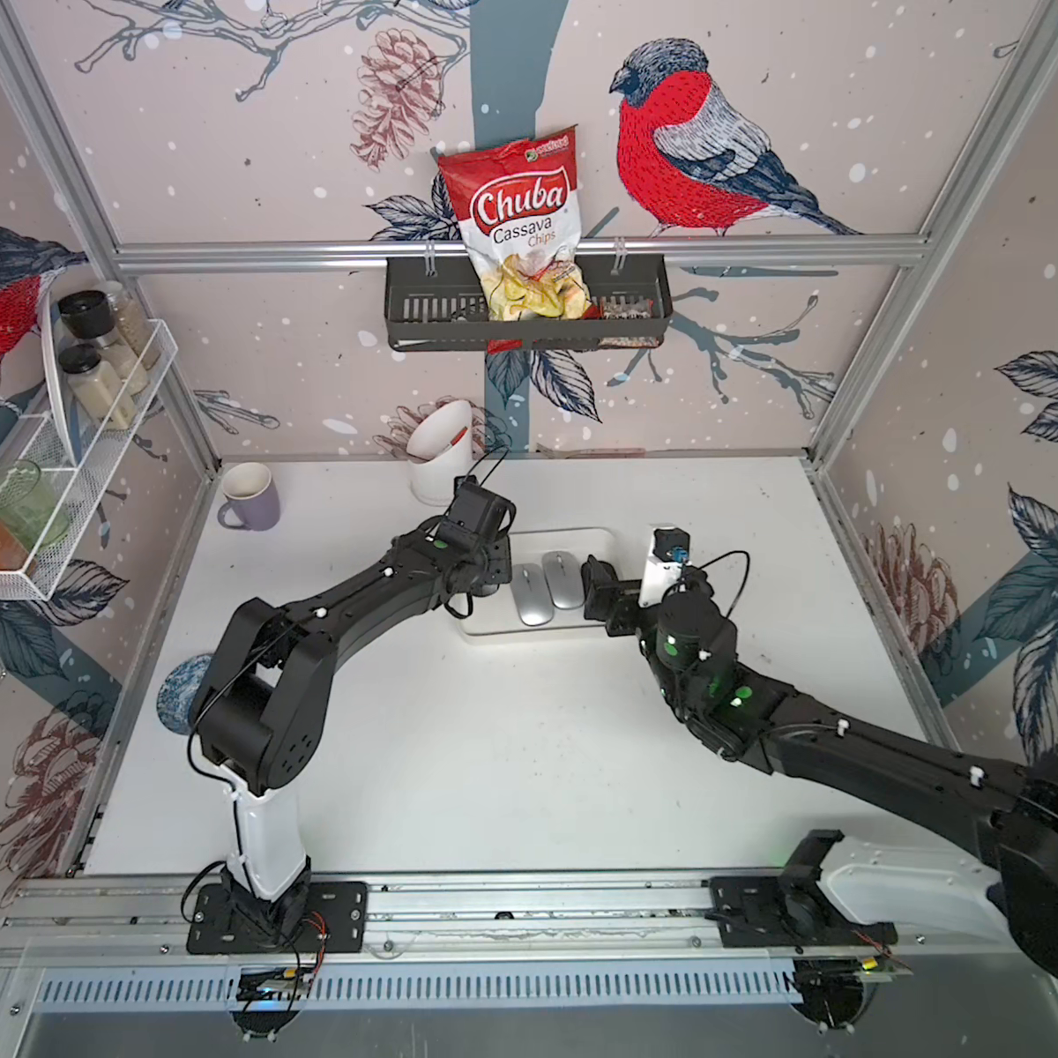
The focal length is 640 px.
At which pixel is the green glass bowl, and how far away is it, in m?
(11, 492), 0.715 m
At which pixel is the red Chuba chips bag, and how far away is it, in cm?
(517, 211), 80.9 cm
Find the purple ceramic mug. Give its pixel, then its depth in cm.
(251, 498), 103.6 cm
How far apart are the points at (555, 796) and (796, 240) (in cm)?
86.9
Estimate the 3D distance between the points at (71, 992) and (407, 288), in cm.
95.6
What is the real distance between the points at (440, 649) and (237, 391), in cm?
60.5
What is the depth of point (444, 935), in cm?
73.4
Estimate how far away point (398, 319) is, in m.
0.942
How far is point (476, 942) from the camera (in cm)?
73.2
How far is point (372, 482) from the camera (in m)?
1.194
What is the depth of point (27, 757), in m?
0.791
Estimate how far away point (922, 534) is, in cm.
99.6
